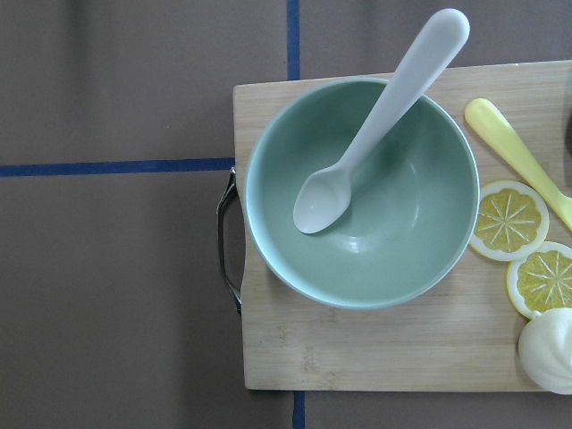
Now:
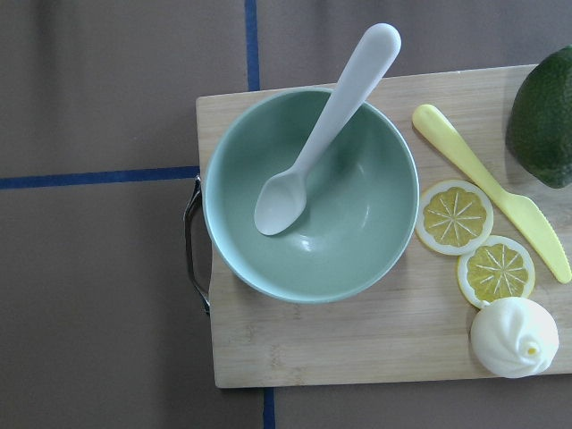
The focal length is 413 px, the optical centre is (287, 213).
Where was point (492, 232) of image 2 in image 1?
[547, 238]
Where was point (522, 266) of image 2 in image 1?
out of view
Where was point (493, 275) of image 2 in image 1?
[545, 284]
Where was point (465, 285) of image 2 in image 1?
[514, 293]
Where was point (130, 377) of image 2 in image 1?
[156, 373]
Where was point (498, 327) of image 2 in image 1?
[551, 340]
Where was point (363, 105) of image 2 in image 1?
[421, 98]
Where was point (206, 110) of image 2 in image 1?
[244, 99]
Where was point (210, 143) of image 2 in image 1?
[246, 134]
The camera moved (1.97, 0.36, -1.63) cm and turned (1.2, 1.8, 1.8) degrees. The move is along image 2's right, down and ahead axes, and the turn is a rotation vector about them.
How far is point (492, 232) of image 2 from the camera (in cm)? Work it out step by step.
Match in image 1: (547, 238)
Lens distortion: small
Corrected for the turn = (547, 238) rotated by (-1.2, -1.8, -1.8) degrees = (530, 238)
Shift in x = 530 − 492 = 38 px
Pixels from centre = 530 − 287 = 243 px
Depth = (focal length × move right − pixels from centre × move ahead) ÷ shift = (413 × 1.97 − 243 × (-1.63)) ÷ 38 = (813.61 − (-396.09)) ÷ 38 = 1209.7 ÷ 38 = 31.8 cm
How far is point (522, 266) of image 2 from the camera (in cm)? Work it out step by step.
Match in image 1: out of view, so can't triangulate
Depth by eye ≈ 31.8 cm
